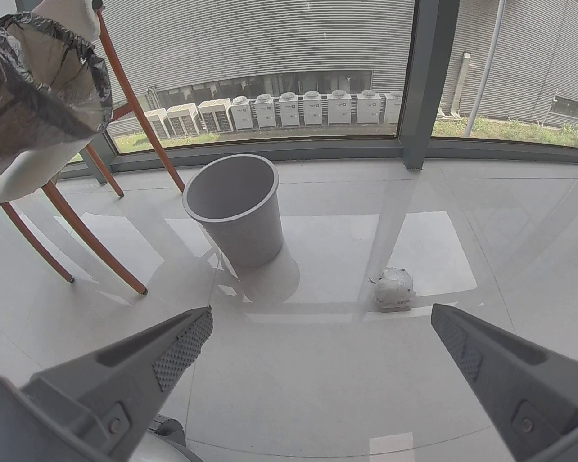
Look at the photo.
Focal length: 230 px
> Looking at this photo, is point [369, 44] or point [281, 370] farther from where the picture was taken? Answer in a sentence.
That's point [369, 44].
> If I'm looking through this camera, how far away is point [491, 49]? Tell me briefly.
37.0 cm from the camera.
> Can you measure point [227, 121] to point [374, 274]? Tell me briefly.
Close to 60.5 cm.
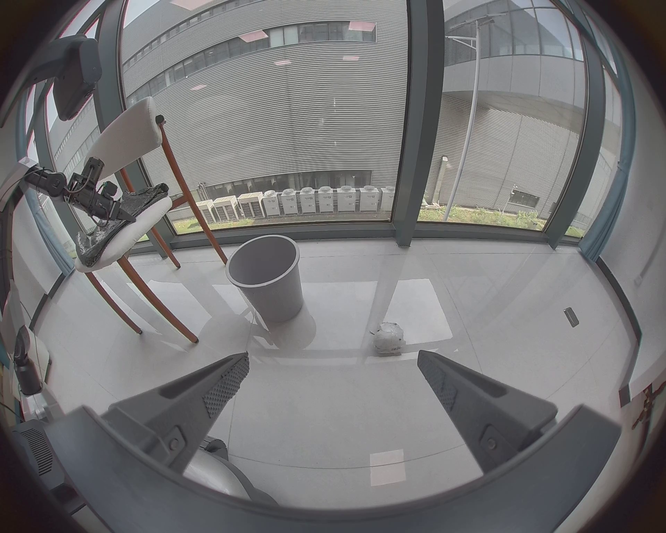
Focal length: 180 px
> Looking at this photo, is point [339, 340] or point [368, 139] farther from where the picture was taken? Answer in a sentence.
That's point [368, 139].
> If I'm looking through this camera, how far away is point [226, 177]? Tell me briefly.
58.1 cm from the camera.
> Can you measure point [475, 257] to point [226, 177]? Tell me briefly.
Close to 100.7 cm.
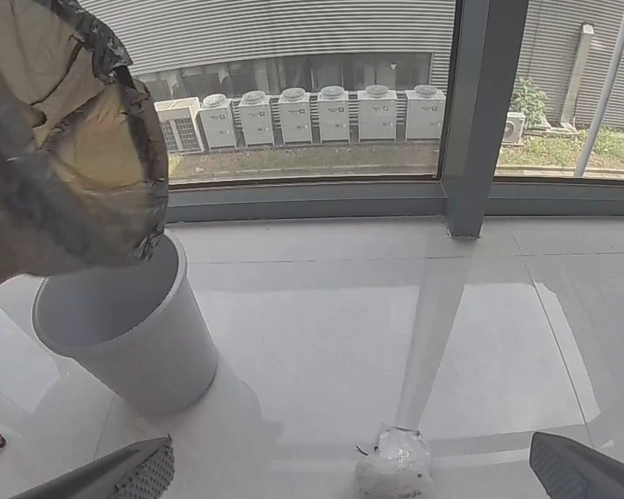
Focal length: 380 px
> Looking at this photo, is point [613, 311] or point [359, 130] farther from where the picture was taken? Answer in a sentence.
That's point [359, 130].
> If I'm looking through this camera, how far away is point [597, 434]? Tell me briefly.
33.1 cm from the camera.
> Can you measure point [306, 242] to point [243, 122]? Tell me briefly.
Close to 23.0 cm.
